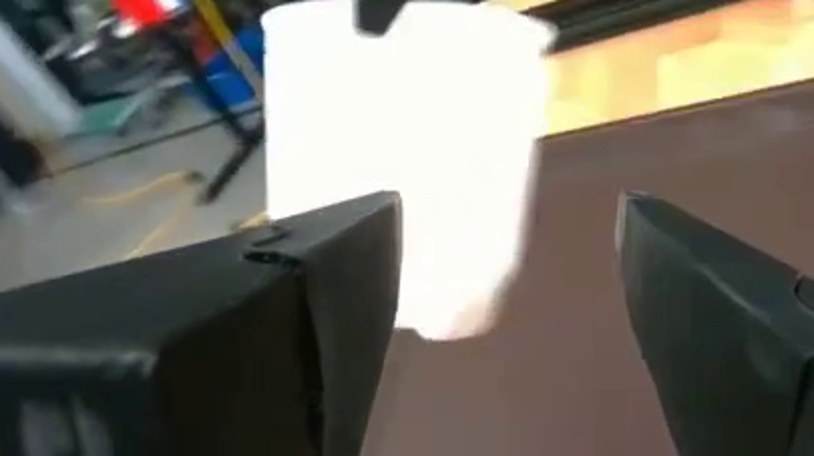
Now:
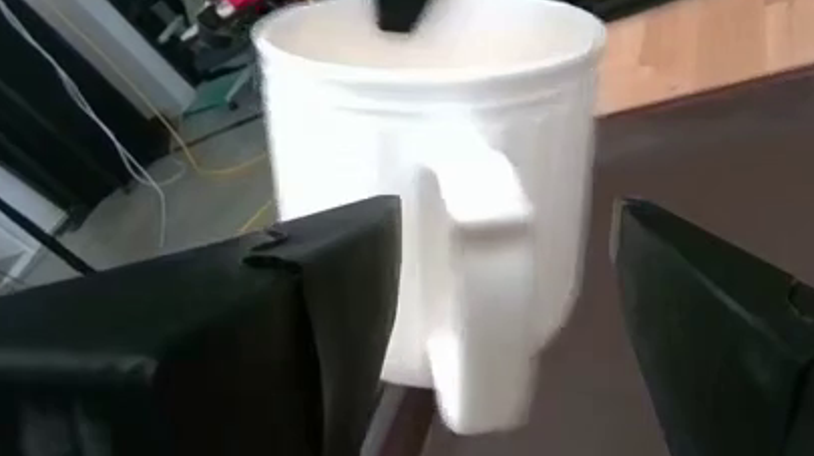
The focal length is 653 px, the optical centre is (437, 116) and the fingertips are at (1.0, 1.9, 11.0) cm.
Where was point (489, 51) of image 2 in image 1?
[453, 52]
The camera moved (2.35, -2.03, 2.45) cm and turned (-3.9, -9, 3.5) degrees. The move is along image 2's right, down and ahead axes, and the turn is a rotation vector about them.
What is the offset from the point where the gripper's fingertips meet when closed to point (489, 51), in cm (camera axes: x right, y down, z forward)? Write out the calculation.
Match in image 1: (453, 52)
Lens distortion: small
Without the rotation = (453, 52) rotated by (3.9, 9, -3.5) degrees = (552, 1)
Disparity in x = 552 − 489 = 63 px
Pixels from centre = 552 − 437 = 115 px
Depth = (focal length × move right − pixels from centre × move ahead) ÷ disparity = (653 × 2.35 − 115 × 2.45) ÷ 63 = (1534.55 − 281.75) ÷ 63 = 1252.8 ÷ 63 = 19.9 cm
Right of the camera = (x − centre x) × depth ÷ focal length = (489 − 437) × 19.9 ÷ 653 = 1.6 cm
Down from the camera = (y − centre y) × depth ÷ focal length = (51 − 116) × 19.9 ÷ 653 = -2.0 cm
From the fingertips = (right, down, depth) − fingertips = (1.6, -2.0, 19.9) − (1.0, 1.9, 11.0) = (0.6, -3.9, 8.9) cm
Between the fingers? no
